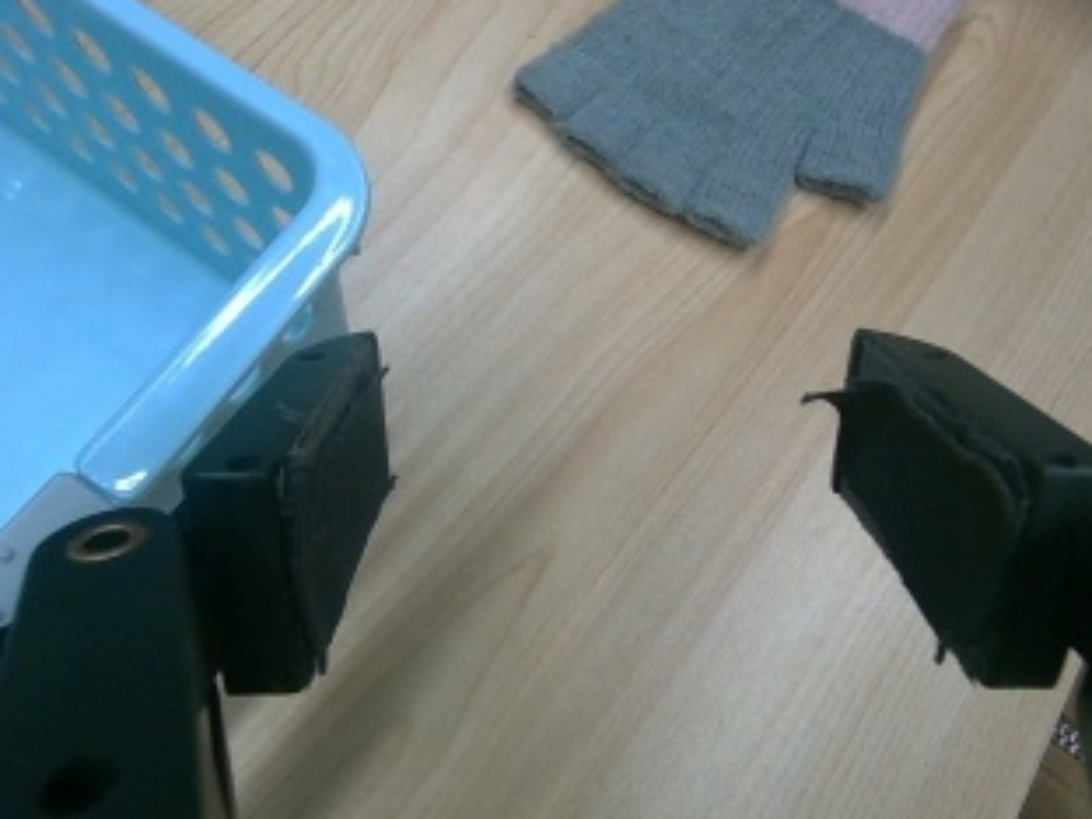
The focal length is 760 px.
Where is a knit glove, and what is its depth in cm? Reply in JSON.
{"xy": [729, 89], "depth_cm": 24.5}
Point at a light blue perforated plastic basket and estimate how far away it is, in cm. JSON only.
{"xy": [96, 204], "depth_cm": 20.6}
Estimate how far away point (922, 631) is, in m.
0.19
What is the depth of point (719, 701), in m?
0.18
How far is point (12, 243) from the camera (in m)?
0.20
